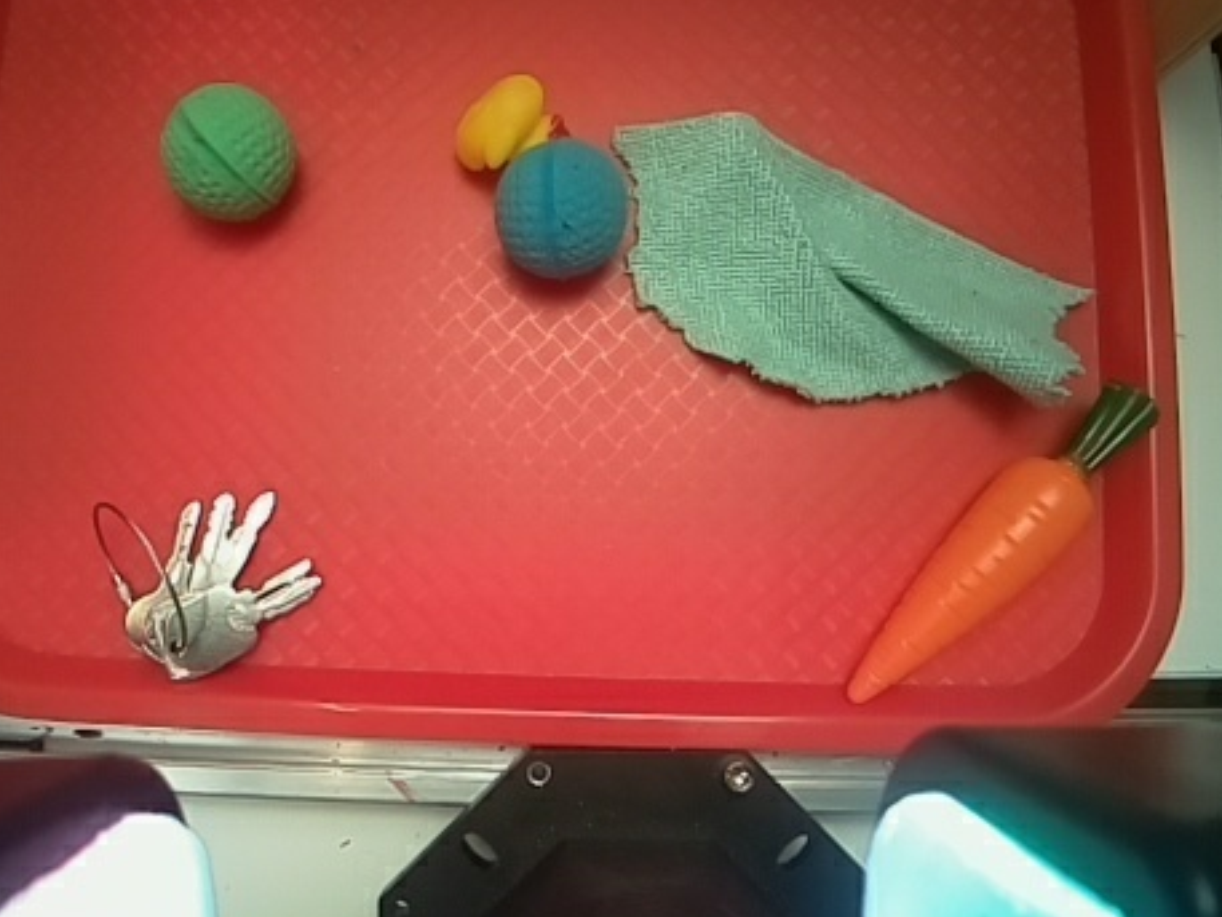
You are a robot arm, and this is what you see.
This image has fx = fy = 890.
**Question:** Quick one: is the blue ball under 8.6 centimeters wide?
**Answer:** Yes.

